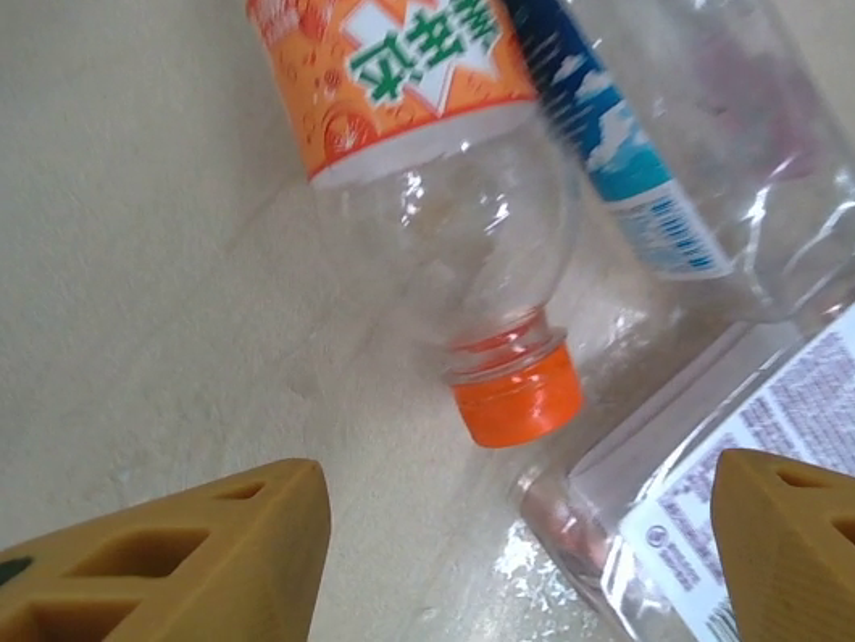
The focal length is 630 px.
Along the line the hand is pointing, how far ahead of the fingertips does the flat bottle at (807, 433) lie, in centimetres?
5.9 centimetres
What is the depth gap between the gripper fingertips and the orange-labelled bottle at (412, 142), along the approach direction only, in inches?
2.2 inches
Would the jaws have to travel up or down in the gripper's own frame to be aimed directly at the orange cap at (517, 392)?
down
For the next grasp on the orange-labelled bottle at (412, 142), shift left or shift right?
left
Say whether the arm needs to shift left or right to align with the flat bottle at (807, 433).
right
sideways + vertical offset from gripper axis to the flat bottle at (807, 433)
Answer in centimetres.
right 7.8 centimetres; down 4.4 centimetres
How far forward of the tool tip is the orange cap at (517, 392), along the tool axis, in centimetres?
4.5 centimetres
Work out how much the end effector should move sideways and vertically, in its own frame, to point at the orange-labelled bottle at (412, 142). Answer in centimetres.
left 2.1 centimetres; up 3.5 centimetres
